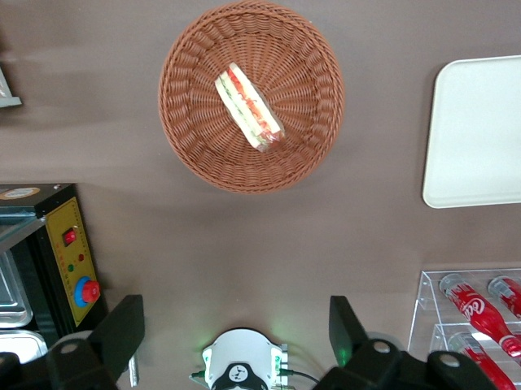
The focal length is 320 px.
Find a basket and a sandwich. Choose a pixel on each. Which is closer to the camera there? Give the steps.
Basket: pixel (187, 122), depth ≈ 54.2 cm
Sandwich: pixel (248, 106), depth ≈ 46.0 cm
Comparison: 46.0 < 54.2
Answer: sandwich
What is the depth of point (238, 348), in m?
0.678
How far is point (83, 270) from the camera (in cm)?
62.1
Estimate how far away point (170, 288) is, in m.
0.692
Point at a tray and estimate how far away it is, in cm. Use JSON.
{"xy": [479, 130], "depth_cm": 56.1}
